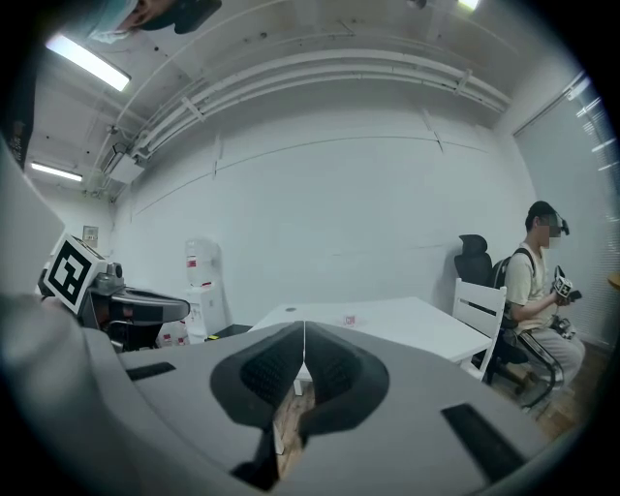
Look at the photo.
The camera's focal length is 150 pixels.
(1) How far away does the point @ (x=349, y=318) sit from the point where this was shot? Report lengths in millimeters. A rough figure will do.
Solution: Close to 546 mm.
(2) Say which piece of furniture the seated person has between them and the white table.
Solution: A white slatted chair is between the seated person and the white table.
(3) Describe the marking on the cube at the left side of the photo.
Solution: The cube has a black and white square marker pattern, like a fiducial tag.
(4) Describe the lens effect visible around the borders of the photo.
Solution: Fisheye distortion with dark, rounded corners
